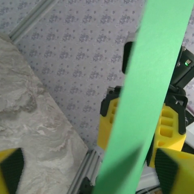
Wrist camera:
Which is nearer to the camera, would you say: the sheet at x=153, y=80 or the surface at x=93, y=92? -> The sheet at x=153, y=80
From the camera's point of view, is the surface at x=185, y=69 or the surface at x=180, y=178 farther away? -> The surface at x=185, y=69
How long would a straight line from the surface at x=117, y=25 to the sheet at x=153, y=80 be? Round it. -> 71 centimetres
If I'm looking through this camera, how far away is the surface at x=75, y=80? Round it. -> 80 centimetres
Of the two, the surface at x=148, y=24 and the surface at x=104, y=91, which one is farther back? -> The surface at x=104, y=91
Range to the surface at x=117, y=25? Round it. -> 72 centimetres
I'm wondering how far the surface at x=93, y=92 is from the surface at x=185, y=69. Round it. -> 57 centimetres
